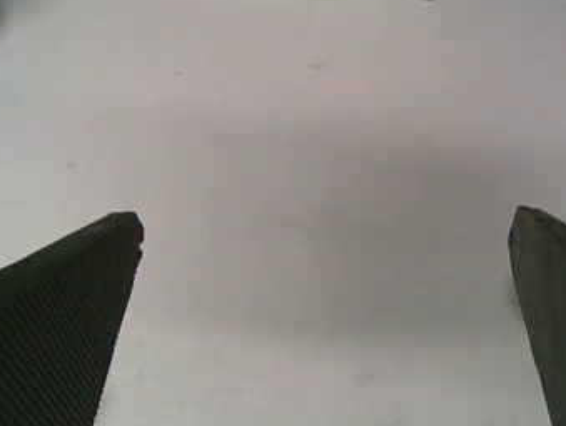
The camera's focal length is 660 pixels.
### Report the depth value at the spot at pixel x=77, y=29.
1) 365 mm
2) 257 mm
1

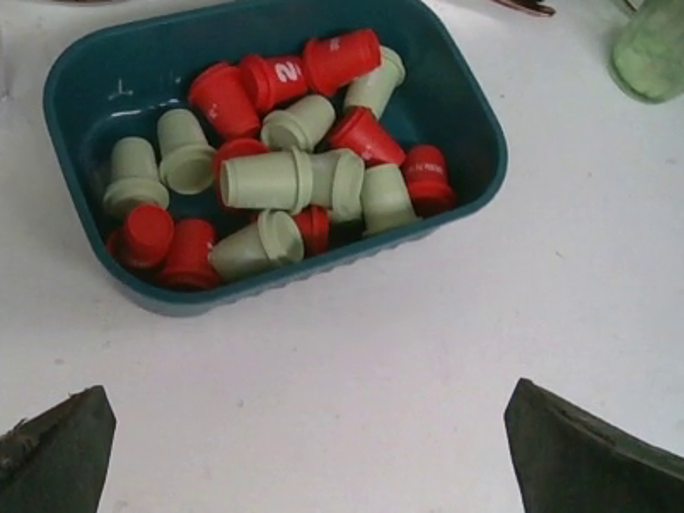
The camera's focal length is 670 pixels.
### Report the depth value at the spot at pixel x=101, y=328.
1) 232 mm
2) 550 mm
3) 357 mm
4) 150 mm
3

